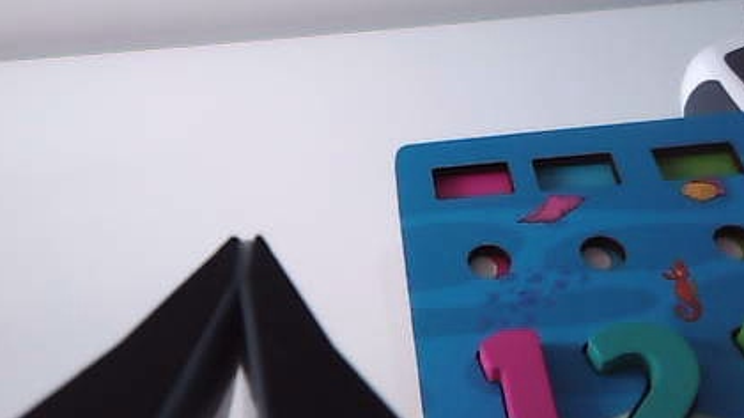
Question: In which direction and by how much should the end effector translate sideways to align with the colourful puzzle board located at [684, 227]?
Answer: 12.2 cm to the right or so.

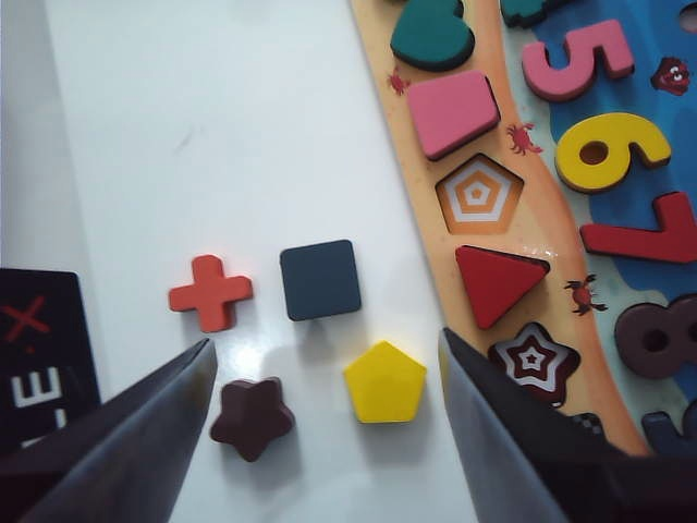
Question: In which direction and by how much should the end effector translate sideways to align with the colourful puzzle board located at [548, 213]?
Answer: 8.8 cm to the right or so.

